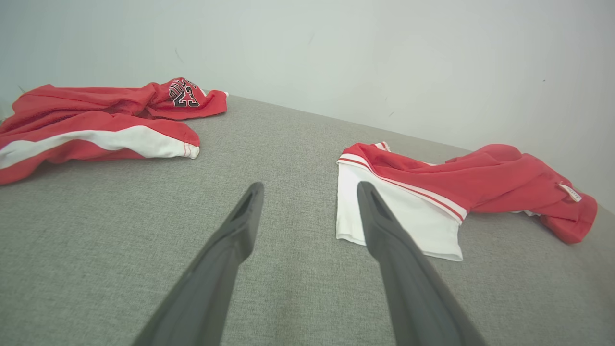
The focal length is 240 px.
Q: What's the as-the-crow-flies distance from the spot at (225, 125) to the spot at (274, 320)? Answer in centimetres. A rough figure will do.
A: It comes to 27 centimetres.
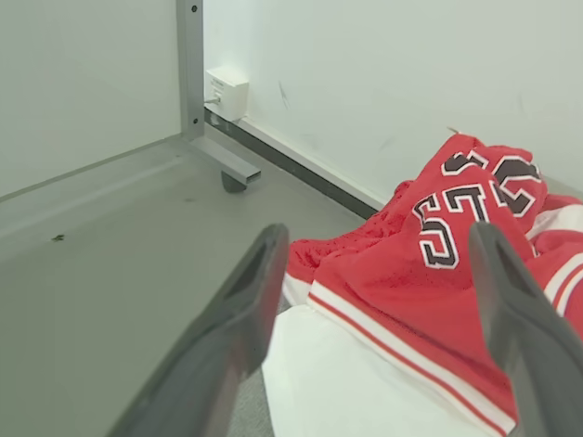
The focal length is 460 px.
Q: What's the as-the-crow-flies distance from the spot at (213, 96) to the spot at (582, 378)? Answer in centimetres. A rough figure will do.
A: It comes to 108 centimetres.
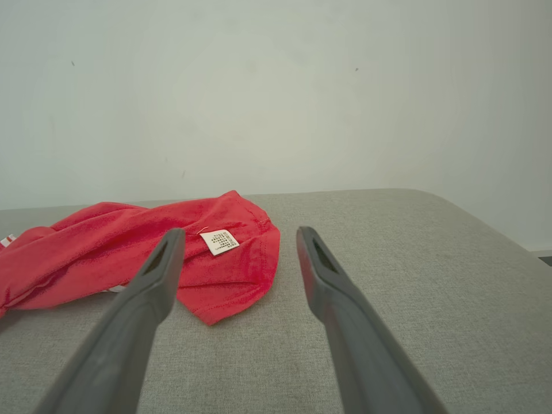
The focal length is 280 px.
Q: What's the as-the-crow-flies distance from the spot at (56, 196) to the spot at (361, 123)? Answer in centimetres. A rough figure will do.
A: It comes to 73 centimetres.
